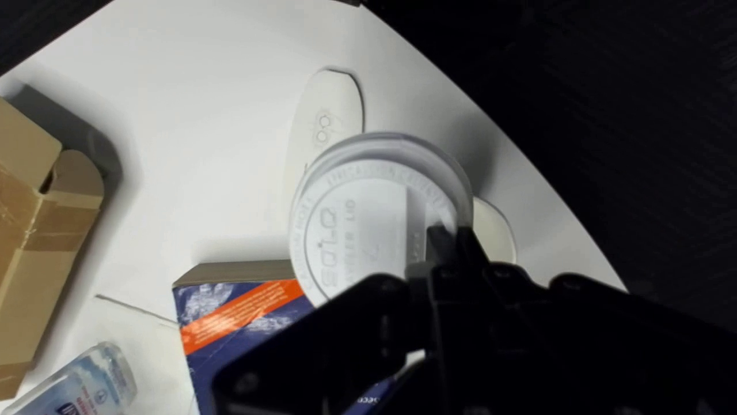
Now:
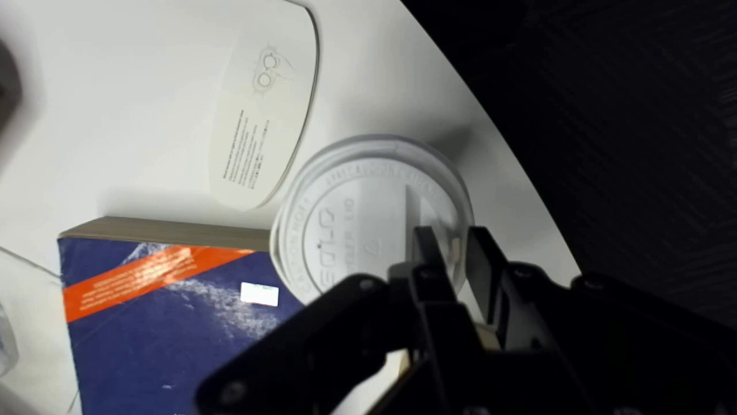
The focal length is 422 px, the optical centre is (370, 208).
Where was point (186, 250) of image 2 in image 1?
[277, 284]
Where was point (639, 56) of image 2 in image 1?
[637, 36]
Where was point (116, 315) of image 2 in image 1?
[225, 344]
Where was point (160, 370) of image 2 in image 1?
hidden
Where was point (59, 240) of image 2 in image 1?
[173, 289]
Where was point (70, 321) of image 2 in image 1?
[188, 354]
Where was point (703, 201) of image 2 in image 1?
[720, 166]
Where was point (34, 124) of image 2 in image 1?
[134, 196]
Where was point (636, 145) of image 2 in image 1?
[646, 121]
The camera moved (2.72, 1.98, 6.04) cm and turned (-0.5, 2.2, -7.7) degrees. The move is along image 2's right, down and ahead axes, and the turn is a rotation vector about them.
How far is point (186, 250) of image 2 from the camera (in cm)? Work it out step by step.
Match in image 1: (277, 284)
Lens distortion: small
With the camera's turn undone = (277, 284) rotated by (0.5, -2.2, 7.7) degrees = (251, 267)
Parallax in x = 251 - 186 = 65 px
Pixels from centre = 251 - 370 = -119 px
Depth = (focal length * move right - pixels from centre * move ahead) / parallax = (422 * 2.72 - (-119) * 6.04) / 65 = (1147.84 - (-718.76)) / 65 = 1866.6 / 65 = 28.7 cm
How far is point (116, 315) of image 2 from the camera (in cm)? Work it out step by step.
Match in image 1: (225, 344)
Lens distortion: small
With the camera's turn undone = (225, 344) rotated by (0.5, -2.2, 7.7) degrees = (190, 320)
Parallax in x = 190 - 116 = 74 px
Pixels from centre = 190 - 370 = -180 px
Depth = (focal length * move right - pixels from centre * move ahead) / parallax = (422 * 2.72 - (-180) * 6.04) / 74 = (1147.84 - (-1087.2)) / 74 = 2235.04 / 74 = 30.2 cm
